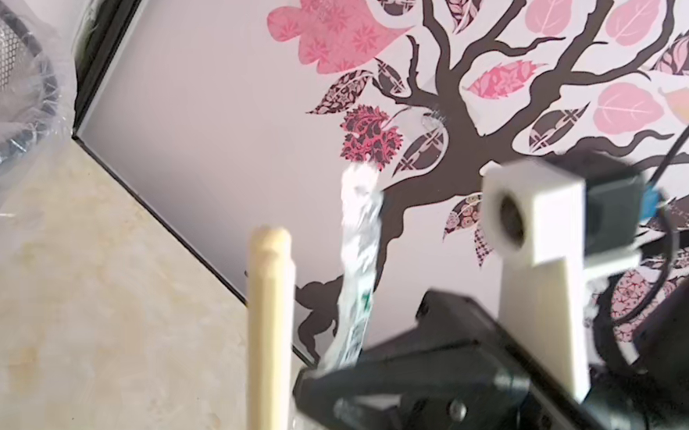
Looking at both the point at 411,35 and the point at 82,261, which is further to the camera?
the point at 411,35

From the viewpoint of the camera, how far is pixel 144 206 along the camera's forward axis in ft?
2.696

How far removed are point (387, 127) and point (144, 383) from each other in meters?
0.441

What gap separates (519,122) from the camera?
0.707 metres

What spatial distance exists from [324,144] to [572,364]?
57.3 cm

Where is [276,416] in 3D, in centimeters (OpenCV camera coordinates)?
(-0.8, 2.3, 6.1)

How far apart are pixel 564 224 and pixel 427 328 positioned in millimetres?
75

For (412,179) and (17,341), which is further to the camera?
(412,179)

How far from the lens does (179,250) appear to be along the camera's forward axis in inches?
29.03

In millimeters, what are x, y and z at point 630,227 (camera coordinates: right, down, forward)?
(99, 5, 209)

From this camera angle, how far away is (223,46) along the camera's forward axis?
2.487 ft

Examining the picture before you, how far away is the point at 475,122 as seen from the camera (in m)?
0.716

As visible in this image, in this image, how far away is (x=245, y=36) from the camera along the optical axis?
749mm

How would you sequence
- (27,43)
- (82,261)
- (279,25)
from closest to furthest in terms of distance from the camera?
(27,43) → (82,261) → (279,25)

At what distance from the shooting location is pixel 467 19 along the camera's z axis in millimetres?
694

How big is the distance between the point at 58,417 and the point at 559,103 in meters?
0.643

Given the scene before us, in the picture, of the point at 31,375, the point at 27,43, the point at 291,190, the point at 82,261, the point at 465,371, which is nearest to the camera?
the point at 465,371

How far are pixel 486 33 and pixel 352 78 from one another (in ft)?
0.547

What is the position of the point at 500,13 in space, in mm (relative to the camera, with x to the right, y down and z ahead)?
(177, -222, 685)

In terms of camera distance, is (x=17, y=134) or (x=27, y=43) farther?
(x=27, y=43)

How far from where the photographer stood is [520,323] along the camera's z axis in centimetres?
24.2

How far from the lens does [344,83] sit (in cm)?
73.8

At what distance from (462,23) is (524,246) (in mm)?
539
